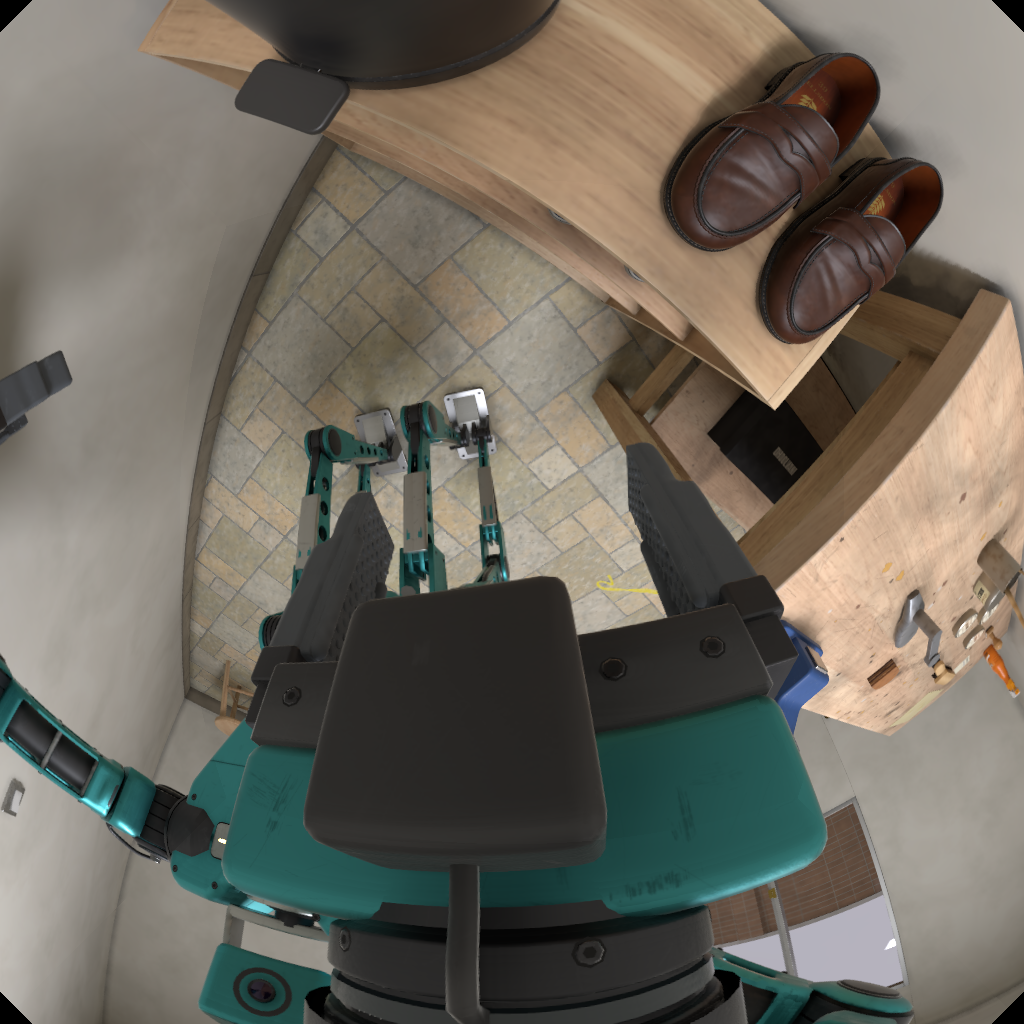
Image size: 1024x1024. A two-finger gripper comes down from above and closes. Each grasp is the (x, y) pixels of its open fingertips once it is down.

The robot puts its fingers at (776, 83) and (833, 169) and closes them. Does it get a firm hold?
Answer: Yes

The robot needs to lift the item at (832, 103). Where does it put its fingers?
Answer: [[759, 97], [824, 186]]

